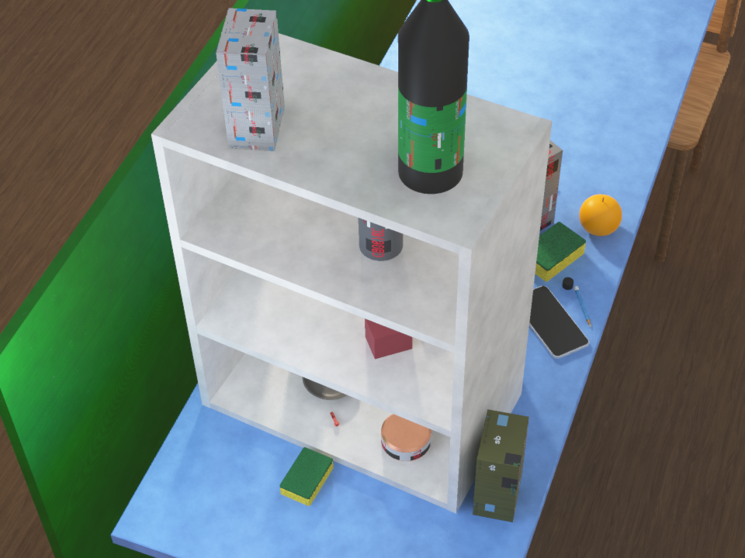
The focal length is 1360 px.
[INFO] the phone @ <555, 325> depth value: 2.49 m
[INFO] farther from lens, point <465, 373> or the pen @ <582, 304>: the pen @ <582, 304>
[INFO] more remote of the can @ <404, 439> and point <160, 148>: the can @ <404, 439>
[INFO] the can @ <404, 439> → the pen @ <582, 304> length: 0.47 m
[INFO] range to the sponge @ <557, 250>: 2.57 m
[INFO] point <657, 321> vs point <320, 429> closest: point <320, 429>
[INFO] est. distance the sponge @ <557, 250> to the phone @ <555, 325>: 0.16 m
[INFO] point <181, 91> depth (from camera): 2.31 m
